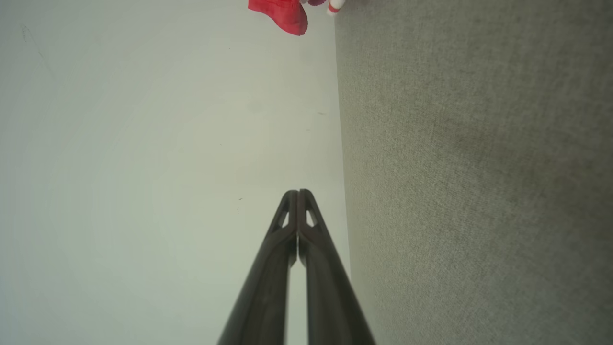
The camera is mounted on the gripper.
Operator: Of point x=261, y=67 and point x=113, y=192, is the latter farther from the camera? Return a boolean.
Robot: true
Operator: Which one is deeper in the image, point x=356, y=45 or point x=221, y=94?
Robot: point x=221, y=94
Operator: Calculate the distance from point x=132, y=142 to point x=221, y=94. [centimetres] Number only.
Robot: 21.7
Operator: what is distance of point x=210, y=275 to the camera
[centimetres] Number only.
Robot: 70.9
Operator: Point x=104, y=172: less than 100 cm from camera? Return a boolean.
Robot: true
